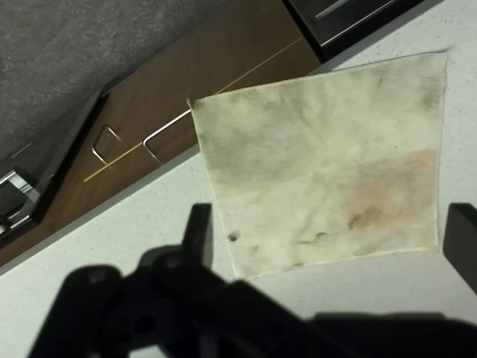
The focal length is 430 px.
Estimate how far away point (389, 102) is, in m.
0.502
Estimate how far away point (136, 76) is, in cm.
120.8
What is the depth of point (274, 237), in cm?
60.6
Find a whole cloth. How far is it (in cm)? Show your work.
Pixel: (324, 155)
Opposite edges: (211, 187), (439, 149)
Span in pixels = sqrt((439 - 211)^2 + (187 - 149)^2) = 231 px
True span ≈ 29.0 cm
Depth = focal length * true span / span in pixels = 430 * 29.0 / 231 = 54.0 cm
